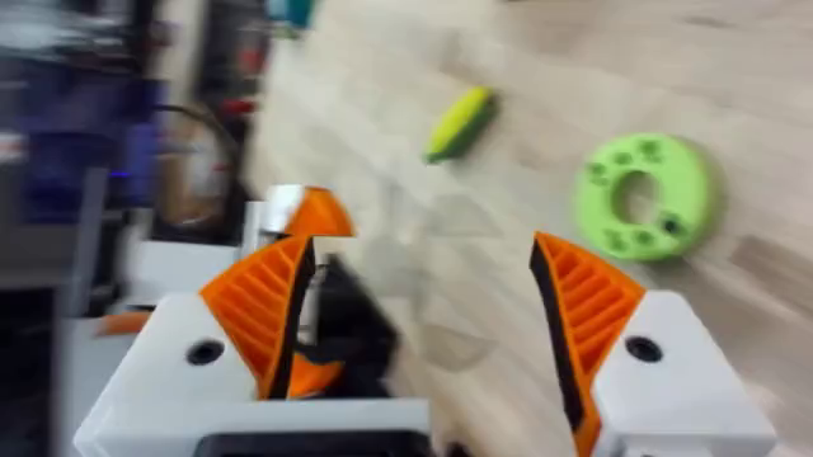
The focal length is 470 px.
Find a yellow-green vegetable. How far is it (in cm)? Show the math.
Location: (460, 123)
Opposite edges: (432, 163), (490, 87)
Apparent size = sqrt((490 - 432)^2 + (163 - 87)^2) = 96 px
Real size: about 9.2 cm
Distance = focal length * real size / apparent size = 470 * 9.2 / 96 = 45.0 cm
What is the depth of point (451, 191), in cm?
49.0
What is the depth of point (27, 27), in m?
1.878
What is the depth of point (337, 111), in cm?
69.4
